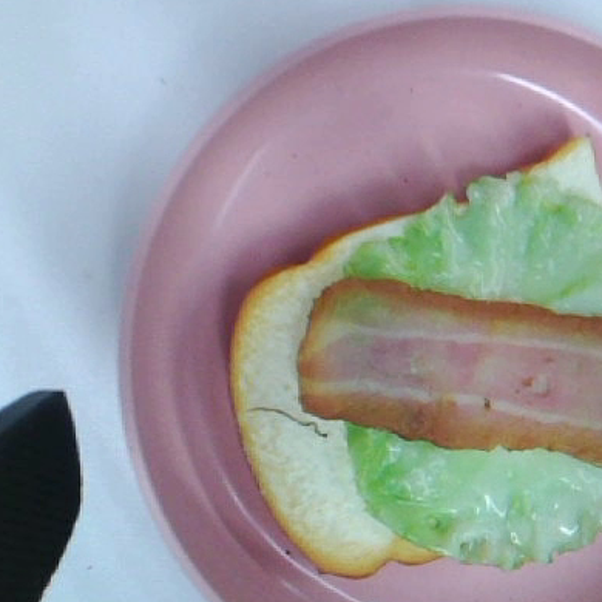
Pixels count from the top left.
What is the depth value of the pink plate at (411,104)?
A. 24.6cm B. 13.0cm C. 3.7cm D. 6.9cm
A

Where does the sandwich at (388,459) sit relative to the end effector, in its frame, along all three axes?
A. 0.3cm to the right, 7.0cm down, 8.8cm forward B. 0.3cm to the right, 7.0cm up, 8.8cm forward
A

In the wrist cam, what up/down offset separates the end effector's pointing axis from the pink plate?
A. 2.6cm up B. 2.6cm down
A

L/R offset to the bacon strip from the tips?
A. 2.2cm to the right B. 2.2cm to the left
A

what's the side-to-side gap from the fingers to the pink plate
1.1cm to the right

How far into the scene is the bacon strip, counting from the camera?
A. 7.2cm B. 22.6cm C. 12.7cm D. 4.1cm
B

